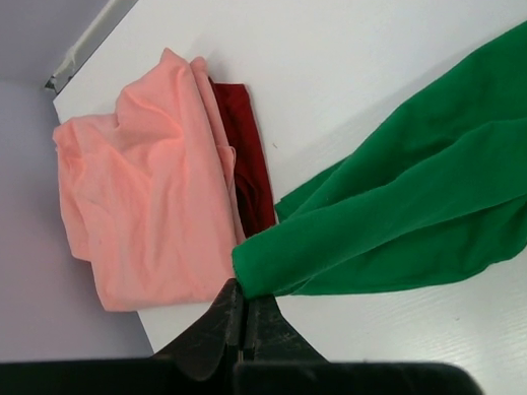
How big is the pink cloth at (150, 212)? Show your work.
True size ≈ 22.8 cm
Edges: (136, 82), (161, 304)
Size in the image = √((161 - 136)² + (304 - 82)²) = 223 px
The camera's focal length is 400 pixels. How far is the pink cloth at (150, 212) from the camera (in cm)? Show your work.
Depth = focal length × true size / size in the image = 400 × 22.8 / 223 = 40.9 cm
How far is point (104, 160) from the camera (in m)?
0.440
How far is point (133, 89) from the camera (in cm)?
39.2
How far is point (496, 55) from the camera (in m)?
0.273
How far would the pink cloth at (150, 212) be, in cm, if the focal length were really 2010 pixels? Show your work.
Depth = focal length × true size / size in the image = 2010 × 22.8 / 223 = 205.5 cm
